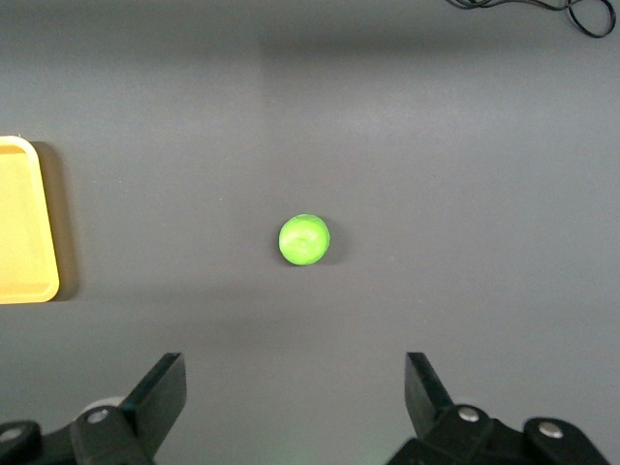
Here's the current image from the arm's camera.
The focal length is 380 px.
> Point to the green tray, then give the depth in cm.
Not visible.
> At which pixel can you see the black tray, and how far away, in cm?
Can't see any black tray.
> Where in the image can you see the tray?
x=29, y=233
